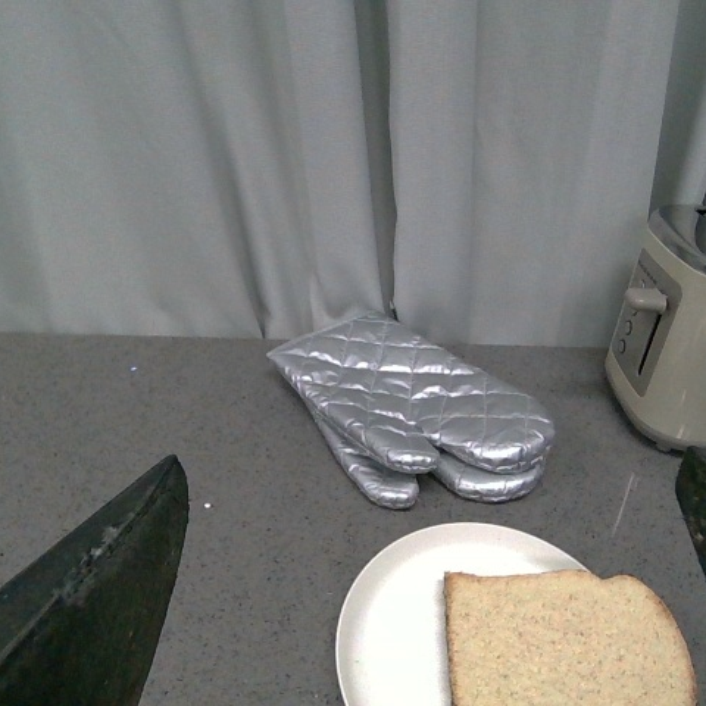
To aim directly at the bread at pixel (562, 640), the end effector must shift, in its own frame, down.
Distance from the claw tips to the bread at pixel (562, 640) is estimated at 12.4 inches.
